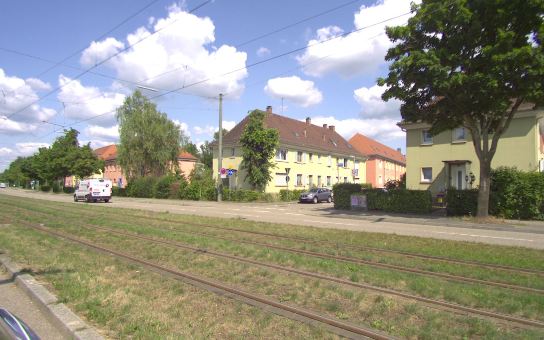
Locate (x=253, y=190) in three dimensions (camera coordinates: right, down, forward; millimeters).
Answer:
(-1767, 1966, 30573)

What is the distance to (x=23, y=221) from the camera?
12.9m

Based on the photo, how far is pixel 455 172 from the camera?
74.9 feet

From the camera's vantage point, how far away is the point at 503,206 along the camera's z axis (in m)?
16.4

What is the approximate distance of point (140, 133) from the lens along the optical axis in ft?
150

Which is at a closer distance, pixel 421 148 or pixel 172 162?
pixel 421 148

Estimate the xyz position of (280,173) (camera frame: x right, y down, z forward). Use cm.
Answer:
(103, 35, 3701)

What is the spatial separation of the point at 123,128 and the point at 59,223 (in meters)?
39.3

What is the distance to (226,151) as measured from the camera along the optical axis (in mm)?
38421

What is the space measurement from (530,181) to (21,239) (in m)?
20.5

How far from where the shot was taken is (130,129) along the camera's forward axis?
45.2 m

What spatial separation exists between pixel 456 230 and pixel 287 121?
33.5 metres

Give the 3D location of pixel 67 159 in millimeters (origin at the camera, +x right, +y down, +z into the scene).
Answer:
(-37336, -1792, 58990)

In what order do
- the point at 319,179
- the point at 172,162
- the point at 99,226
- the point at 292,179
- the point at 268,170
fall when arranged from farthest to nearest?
the point at 172,162 > the point at 319,179 > the point at 292,179 > the point at 268,170 > the point at 99,226

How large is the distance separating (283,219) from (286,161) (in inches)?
947

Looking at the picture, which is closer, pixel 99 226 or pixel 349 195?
pixel 99 226

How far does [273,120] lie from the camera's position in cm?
4000

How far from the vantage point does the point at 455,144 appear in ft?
74.8

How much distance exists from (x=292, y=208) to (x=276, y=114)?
72.7 ft

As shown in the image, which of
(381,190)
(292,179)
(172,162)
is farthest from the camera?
(172,162)

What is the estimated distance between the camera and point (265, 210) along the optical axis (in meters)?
20.8

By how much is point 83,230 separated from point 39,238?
5.32ft

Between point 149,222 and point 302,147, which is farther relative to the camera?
point 302,147
